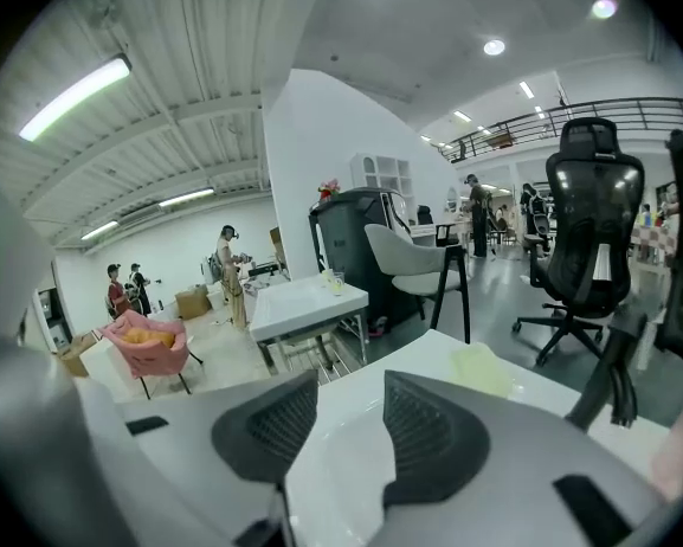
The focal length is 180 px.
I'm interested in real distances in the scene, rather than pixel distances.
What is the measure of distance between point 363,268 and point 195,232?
4702mm

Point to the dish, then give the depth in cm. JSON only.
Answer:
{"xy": [482, 367], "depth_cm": 25.9}

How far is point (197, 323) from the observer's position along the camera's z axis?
304.6 centimetres

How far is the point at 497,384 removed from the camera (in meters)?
0.21

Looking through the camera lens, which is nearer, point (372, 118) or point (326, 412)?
point (326, 412)

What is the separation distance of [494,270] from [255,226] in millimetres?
5136

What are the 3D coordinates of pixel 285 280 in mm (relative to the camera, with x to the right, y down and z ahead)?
(-547, 61, 1721)

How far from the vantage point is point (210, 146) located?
2140 mm

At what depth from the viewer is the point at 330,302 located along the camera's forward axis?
2.335 ft

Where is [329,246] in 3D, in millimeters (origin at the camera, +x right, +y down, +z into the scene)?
(-91, -205, 1364)

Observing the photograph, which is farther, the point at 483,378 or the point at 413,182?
the point at 413,182

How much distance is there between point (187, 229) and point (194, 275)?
1174 mm

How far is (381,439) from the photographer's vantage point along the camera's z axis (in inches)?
7.76

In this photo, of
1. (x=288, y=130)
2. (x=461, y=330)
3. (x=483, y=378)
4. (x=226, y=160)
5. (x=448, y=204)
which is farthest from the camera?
(x=448, y=204)

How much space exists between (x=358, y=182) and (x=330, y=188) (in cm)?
153.3

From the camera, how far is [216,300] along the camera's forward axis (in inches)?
152.00

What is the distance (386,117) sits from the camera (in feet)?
8.66

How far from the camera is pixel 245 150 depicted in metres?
2.62
